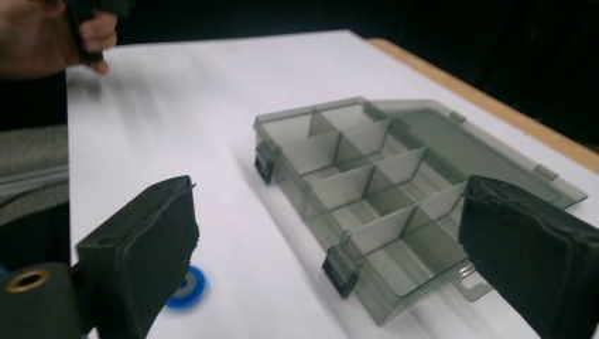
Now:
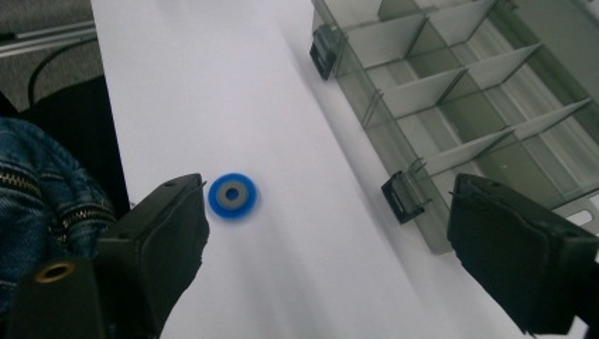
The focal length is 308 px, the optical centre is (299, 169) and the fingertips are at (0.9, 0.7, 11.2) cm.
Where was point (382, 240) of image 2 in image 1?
[328, 317]
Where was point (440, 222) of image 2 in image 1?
[379, 294]
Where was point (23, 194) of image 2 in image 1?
out of view
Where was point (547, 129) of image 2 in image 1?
[453, 208]
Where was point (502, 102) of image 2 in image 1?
[414, 191]
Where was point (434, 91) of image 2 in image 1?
[356, 184]
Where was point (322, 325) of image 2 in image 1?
out of view
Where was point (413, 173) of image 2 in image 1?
[343, 245]
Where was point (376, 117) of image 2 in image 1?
[310, 207]
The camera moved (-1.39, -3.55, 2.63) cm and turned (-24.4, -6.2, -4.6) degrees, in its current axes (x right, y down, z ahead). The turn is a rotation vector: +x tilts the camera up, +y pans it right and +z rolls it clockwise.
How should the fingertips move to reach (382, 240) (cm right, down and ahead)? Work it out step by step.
In image 1: (328, 317)
Lens distortion: small
Corrected for the turn = (328, 317) rotated by (24.4, 6.2, 4.6) degrees = (352, 180)
Disparity in y = 180 - 240 = -60 px
Pixels from centre = 180 - 169 = 11 px
Depth = (focal length * move down - pixels from centre * move ahead) / disparity = (308 * (-3.55) - 11 * 2.63) / (-60) = (-1093.4 - 28.93) / (-60) = -1122.33 / (-60) = 18.7 cm
Right of the camera = (x - centre x) * depth / focal length = (382 - 299) * 18.7 / 308 = 5.0 cm
Down from the camera = (y - centre y) * depth / focal length = (240 - 169) * 18.7 / 308 = 4.3 cm
From the fingertips = (right, down, depth) - fingertips = (5.0, 4.3, 18.7) - (0.9, 0.7, 11.2) = (4.1, 3.6, 7.5) cm
Between the fingers? no
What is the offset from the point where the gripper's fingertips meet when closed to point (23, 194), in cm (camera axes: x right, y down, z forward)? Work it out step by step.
In image 1: out of view, so can't triangulate
Estimated depth ≈ 16.7 cm
Right of the camera = (x - centre x) * depth / focal length = (23 - 299) * 16.7 / 308 = -15.0 cm
Down from the camera = (y - centre y) * depth / focal length = (194 - 169) * 16.7 / 308 = 1.4 cm
From the fingertips = (right, down, depth) - fingertips = (-15.0, 1.4, 16.7) - (0.9, 0.7, 11.2) = (-15.9, 0.7, 5.5) cm
Between the fingers? no
